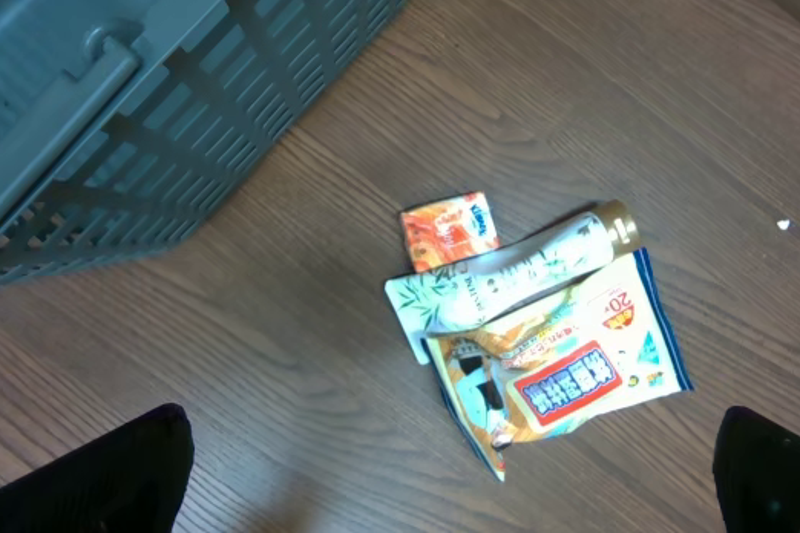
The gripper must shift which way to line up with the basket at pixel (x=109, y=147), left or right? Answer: left
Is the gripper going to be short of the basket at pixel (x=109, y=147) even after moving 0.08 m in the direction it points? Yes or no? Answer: Yes
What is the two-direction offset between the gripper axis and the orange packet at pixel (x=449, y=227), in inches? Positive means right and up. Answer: [0.1, -3.4]
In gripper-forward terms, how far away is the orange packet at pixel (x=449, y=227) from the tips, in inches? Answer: 12.4
